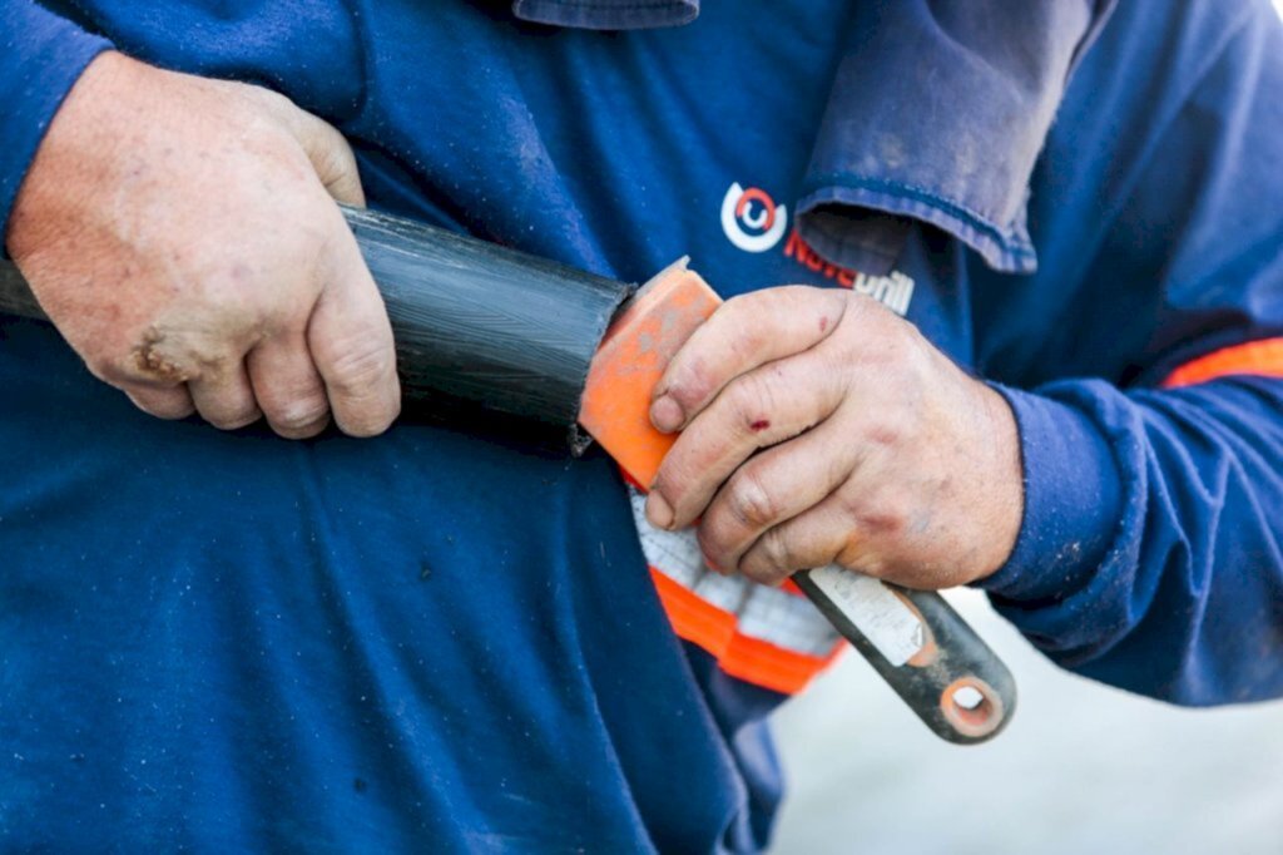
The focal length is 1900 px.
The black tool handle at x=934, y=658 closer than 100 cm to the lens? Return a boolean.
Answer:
True
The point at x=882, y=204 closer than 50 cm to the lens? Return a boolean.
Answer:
False
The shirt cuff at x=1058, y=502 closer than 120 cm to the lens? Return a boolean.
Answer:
True
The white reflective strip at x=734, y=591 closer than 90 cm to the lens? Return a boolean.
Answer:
True
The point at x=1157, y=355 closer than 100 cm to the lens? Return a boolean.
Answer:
True
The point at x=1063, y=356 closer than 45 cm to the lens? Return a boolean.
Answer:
False
